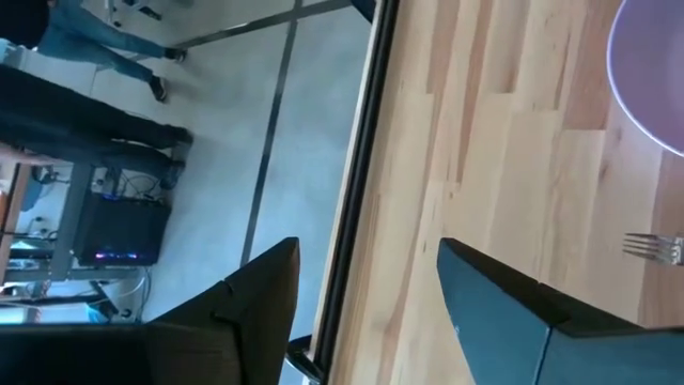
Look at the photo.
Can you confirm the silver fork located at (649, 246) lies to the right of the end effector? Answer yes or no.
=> Yes
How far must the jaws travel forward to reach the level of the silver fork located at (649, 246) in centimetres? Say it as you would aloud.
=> Eighteen centimetres
